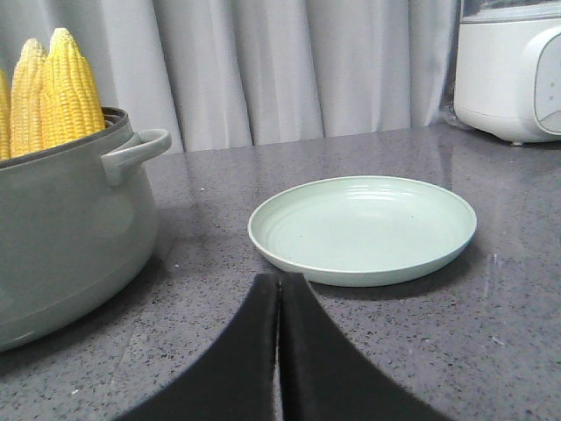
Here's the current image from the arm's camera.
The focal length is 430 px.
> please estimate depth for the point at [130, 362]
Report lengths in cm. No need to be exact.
29 cm
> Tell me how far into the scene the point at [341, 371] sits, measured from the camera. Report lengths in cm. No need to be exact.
7 cm
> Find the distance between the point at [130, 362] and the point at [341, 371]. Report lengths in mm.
257 mm
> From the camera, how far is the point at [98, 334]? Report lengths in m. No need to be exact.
0.32 m
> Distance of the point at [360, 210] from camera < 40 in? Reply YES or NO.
YES
